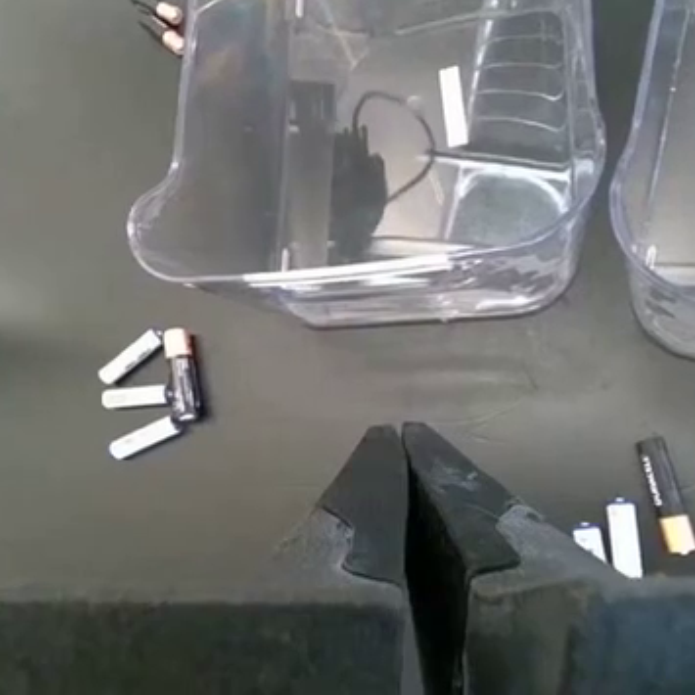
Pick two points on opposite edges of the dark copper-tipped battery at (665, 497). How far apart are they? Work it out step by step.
True size ≈ 4.4 cm
Endpoints: (647, 439), (684, 554)
Apparent size = √((684 − 647)² + (554 − 439)²) = 121 px
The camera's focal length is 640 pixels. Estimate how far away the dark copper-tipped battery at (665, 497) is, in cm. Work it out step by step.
Distance from the camera = focal length × true size ÷ apparent size = 640 × 4.4 ÷ 121 = 23.3 cm
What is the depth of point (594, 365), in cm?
27.1
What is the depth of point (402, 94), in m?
0.34
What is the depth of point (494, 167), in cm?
30.8
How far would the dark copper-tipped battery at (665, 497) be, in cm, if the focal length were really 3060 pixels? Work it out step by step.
Distance from the camera = focal length × true size ÷ apparent size = 3060 × 4.4 ÷ 121 = 111.3 cm
